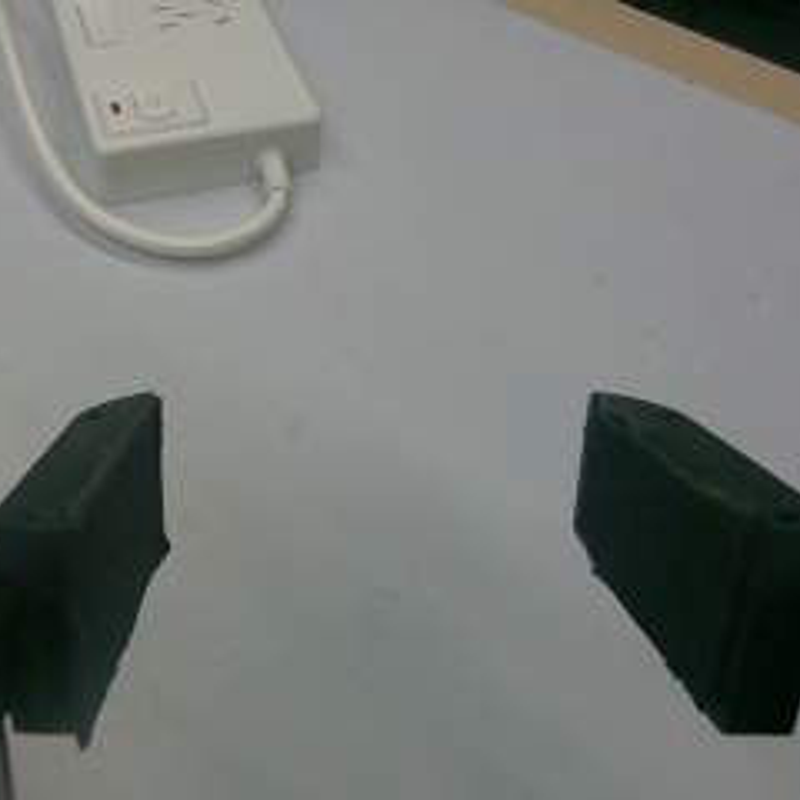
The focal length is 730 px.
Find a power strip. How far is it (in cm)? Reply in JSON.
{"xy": [195, 101], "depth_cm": 26.7}
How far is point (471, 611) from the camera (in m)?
0.201
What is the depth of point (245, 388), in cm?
23.4
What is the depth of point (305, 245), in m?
0.270
